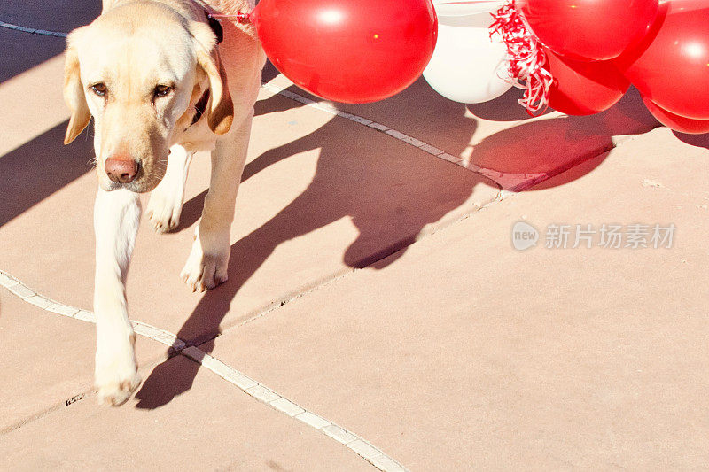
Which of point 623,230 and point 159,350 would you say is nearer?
point 159,350

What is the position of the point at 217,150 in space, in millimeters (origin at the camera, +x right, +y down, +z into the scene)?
(-602, -374, 3695)

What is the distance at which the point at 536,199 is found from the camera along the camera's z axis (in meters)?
4.23

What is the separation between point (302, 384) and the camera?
3086mm

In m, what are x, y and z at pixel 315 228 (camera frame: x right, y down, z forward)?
(-0.19, -0.03, 4.13)

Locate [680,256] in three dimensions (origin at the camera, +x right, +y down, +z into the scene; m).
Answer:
(1.44, 0.09, 3.72)

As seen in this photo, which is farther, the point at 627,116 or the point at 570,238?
the point at 627,116

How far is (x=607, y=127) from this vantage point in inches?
192

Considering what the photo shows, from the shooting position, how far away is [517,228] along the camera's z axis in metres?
4.01

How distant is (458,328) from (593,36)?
4.19 feet

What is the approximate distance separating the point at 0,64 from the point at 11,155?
1.67 metres

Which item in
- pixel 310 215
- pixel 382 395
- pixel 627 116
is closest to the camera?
pixel 382 395

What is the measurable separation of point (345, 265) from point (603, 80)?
4.77ft

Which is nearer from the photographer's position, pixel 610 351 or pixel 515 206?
pixel 610 351

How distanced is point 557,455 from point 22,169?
11.5ft

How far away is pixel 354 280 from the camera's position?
3709 millimetres

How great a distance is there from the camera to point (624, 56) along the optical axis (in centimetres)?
371

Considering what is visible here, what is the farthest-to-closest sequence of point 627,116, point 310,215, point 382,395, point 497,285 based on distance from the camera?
point 627,116 > point 310,215 > point 497,285 > point 382,395

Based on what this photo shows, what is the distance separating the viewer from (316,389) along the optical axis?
3057 mm

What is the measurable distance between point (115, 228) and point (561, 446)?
5.79 ft

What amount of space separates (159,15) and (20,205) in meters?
1.91

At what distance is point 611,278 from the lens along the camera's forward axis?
362 cm

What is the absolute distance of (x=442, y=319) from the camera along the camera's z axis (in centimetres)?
342
